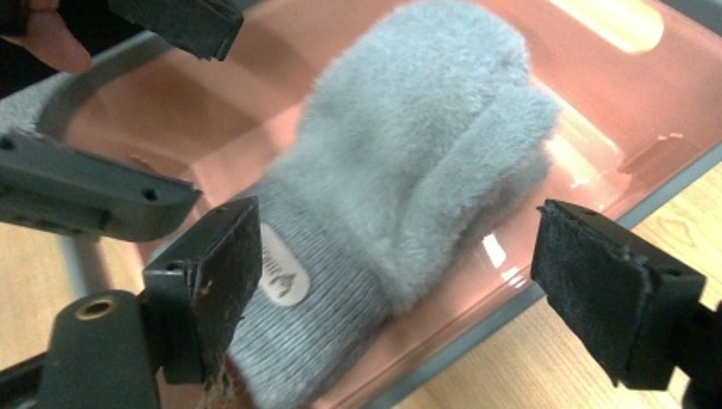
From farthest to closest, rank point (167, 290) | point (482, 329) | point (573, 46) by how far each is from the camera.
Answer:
point (573, 46) → point (482, 329) → point (167, 290)

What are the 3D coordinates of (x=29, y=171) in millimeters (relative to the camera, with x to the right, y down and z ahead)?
(-69, -7, 77)

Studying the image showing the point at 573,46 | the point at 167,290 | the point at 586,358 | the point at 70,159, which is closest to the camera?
the point at 167,290

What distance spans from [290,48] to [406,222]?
0.140 m

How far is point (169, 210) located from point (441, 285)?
0.481 feet

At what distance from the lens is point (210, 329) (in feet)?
0.225

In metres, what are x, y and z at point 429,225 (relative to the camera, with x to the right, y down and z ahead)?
(0.028, 0.009, 0.151)

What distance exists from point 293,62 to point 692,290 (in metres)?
0.223

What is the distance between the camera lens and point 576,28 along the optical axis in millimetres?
204

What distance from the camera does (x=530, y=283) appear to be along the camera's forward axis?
0.388 feet

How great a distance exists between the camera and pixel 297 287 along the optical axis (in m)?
0.137

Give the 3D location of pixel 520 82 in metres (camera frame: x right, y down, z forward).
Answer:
(0.080, -0.061, 0.185)

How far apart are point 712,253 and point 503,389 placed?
0.134m

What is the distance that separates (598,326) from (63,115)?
219 mm

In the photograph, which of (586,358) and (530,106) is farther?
(586,358)

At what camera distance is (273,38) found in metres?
0.213

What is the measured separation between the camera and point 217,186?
0.234 metres

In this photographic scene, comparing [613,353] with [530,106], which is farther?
[530,106]

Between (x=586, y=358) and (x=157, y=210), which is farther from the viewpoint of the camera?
(x=586, y=358)

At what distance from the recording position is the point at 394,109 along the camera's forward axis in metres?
0.155

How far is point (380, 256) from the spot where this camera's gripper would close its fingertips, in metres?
0.034

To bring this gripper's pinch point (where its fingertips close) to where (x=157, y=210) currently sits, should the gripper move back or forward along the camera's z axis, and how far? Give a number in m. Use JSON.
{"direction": "back", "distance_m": 0.022}

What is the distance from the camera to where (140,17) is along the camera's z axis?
0.134m

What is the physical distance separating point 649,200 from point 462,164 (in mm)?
62

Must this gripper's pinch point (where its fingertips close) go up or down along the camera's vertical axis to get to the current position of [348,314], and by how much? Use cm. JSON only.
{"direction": "down", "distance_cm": 3.4}

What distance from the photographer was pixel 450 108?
16.0cm

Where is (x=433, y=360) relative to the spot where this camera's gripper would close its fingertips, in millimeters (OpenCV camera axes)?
(13, 41, -1)
